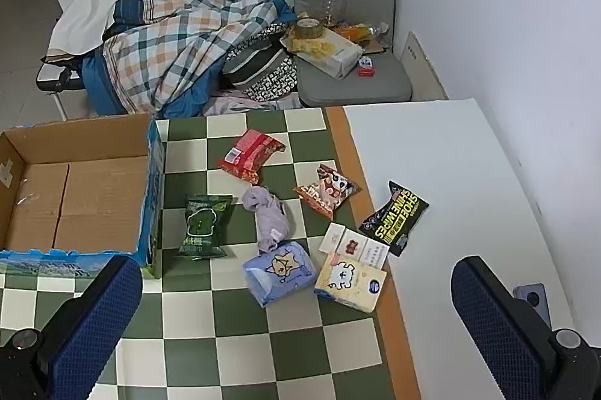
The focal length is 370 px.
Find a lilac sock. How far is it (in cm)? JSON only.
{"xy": [270, 216], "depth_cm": 56.2}
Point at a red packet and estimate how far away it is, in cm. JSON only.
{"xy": [252, 153], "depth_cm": 64.4}
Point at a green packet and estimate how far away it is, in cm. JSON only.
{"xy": [203, 227], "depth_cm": 53.9}
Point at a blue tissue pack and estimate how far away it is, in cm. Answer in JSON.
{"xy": [279, 273], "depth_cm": 52.0}
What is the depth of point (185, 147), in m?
0.678
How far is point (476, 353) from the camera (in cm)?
47.0
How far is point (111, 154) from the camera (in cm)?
63.4
